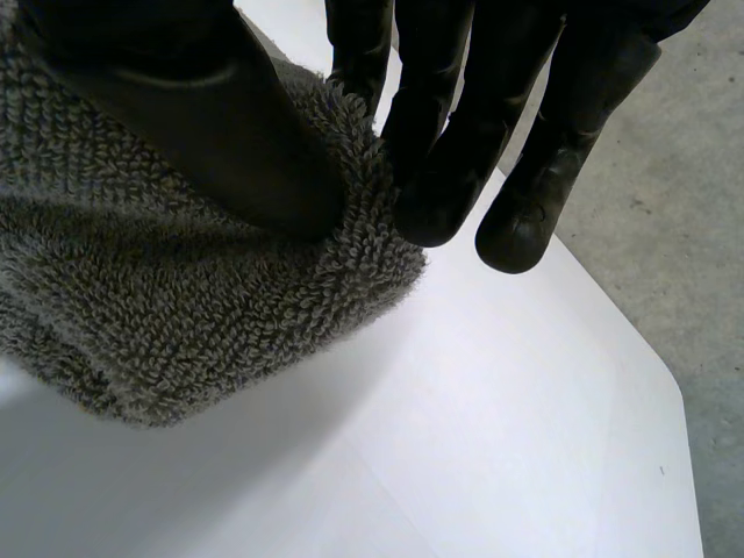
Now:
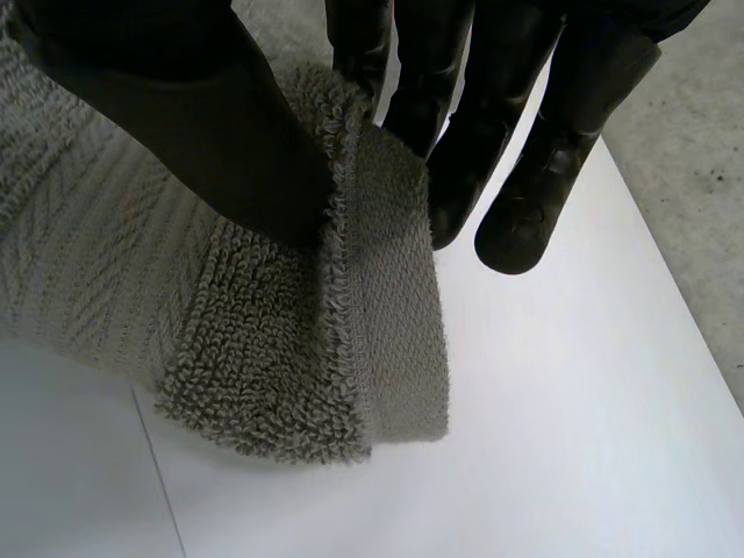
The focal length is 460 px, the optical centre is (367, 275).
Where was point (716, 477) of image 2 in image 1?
[567, 302]
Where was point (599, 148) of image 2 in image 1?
hidden
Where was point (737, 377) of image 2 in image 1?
[574, 244]
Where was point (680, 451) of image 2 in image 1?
[537, 288]
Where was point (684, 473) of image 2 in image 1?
[542, 300]
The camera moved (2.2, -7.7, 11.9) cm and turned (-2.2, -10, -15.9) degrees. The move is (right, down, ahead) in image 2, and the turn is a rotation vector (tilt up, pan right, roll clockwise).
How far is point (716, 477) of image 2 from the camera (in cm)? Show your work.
Match in image 1: (567, 302)
Lens distortion: small
Corrected for the turn = (567, 302) rotated by (2.2, 10, 15.9) degrees = (655, 357)
Parallax in y = 357 - 477 = -120 px
Pixels from centre = 357 - 275 = 82 px
Depth = (focal length * move down - pixels from centre * move ahead) / parallax = (460 * (-7.7) - 82 * 11.9) / (-120) = (-3542 - 975.8) / (-120) = -4517.8 / (-120) = 37.6 cm
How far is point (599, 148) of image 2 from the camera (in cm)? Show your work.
Match in image 1: hidden, so can't triangulate
Depth ~ 50.2 cm
